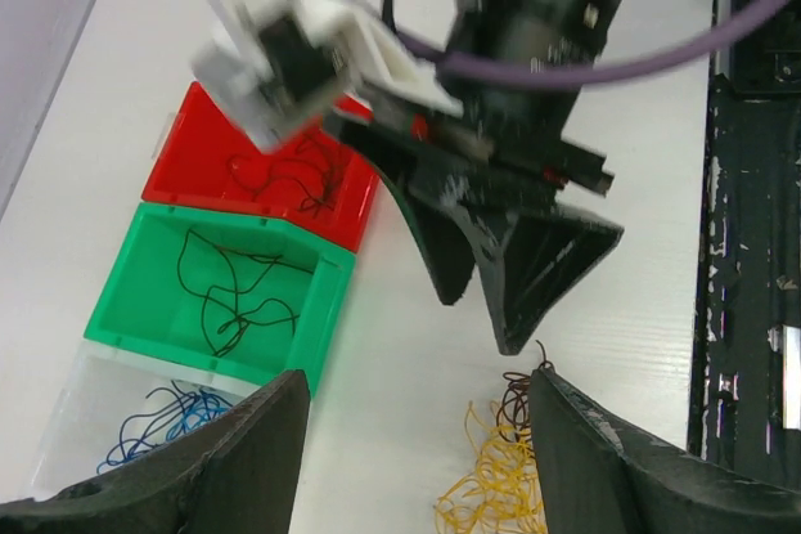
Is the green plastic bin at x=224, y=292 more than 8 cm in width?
yep
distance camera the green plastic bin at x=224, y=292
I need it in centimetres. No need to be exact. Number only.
50
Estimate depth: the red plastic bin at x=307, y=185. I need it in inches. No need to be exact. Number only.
20
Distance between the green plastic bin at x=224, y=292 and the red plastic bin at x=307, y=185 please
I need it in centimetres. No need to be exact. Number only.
12
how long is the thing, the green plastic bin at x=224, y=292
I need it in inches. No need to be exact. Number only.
7
